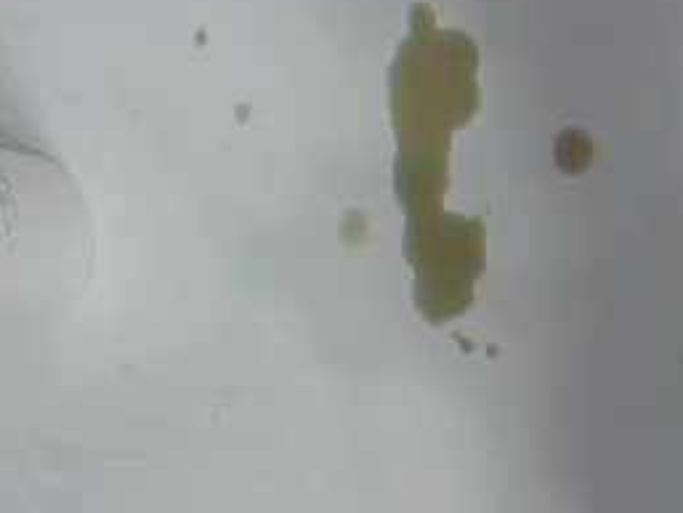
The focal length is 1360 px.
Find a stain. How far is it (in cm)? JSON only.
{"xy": [434, 70], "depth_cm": 36.8}
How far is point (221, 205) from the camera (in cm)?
41.8
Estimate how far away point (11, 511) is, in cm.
48.9
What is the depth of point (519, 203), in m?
0.358
